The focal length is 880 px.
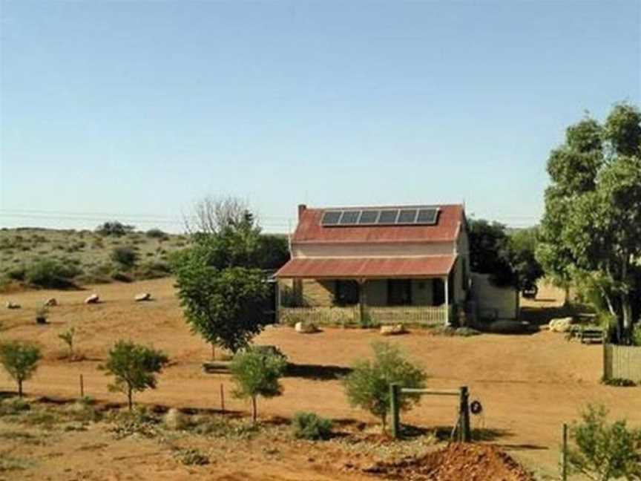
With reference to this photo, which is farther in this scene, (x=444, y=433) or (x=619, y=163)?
(x=619, y=163)

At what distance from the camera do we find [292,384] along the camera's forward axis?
1129 inches

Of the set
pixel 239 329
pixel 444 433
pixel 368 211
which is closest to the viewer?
pixel 444 433

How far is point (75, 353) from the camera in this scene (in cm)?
3541

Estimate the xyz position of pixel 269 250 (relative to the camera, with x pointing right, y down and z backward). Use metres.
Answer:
(-3.53, 0.70, -61.19)

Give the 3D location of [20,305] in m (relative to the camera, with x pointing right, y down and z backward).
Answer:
(-17.62, 3.81, -51.72)

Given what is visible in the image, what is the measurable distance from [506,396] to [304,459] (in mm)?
9273

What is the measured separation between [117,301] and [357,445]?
3567 centimetres

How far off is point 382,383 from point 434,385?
6.89m

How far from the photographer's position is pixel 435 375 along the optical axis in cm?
3050

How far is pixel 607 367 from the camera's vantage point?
93.5ft

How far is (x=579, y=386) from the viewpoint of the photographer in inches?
1107

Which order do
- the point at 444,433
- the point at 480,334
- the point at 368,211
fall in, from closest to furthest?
1. the point at 444,433
2. the point at 480,334
3. the point at 368,211

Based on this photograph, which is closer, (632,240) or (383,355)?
(383,355)

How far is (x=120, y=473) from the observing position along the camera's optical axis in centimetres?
1845

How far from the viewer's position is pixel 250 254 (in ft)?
173

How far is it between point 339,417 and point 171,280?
46113mm

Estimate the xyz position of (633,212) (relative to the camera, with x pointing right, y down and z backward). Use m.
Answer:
(11.39, -1.01, -32.09)

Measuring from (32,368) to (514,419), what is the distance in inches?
584

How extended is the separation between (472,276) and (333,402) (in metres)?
24.5

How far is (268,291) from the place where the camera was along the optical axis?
106 feet

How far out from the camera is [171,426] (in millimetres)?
23219
